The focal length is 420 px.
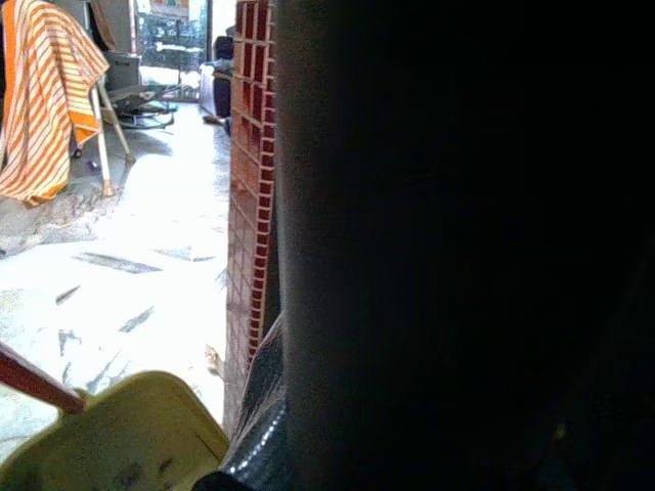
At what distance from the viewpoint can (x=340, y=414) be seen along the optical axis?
0.067 m

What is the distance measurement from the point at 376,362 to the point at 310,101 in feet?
0.135

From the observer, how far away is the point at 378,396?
0.065 metres

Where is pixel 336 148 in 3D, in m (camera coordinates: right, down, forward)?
(0.001, -0.013, 0.061)

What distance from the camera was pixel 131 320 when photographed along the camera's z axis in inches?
50.38

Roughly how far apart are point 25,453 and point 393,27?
1.951 feet

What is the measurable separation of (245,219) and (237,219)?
0.040 m

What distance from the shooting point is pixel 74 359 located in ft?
3.657

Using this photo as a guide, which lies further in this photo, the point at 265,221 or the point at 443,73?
the point at 265,221

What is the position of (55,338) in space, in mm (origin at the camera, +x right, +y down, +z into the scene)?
(-775, 282, 1175)

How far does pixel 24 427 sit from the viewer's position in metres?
0.932

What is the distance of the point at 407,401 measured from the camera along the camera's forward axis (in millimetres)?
65

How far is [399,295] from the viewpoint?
2.42 inches

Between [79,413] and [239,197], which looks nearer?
[79,413]

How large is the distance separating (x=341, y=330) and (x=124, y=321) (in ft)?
4.529

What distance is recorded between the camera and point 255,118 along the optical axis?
0.535 meters

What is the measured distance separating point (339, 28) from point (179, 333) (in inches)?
51.93

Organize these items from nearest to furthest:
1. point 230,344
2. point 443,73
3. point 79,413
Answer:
point 443,73, point 79,413, point 230,344

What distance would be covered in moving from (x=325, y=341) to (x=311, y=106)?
0.037 metres

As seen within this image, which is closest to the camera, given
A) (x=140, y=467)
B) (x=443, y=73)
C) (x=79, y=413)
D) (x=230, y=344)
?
(x=443, y=73)

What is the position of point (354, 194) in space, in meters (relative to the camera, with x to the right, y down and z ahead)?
(0.004, -0.006, 0.061)

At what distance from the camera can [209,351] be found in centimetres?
117.2

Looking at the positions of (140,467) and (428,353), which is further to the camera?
(140,467)
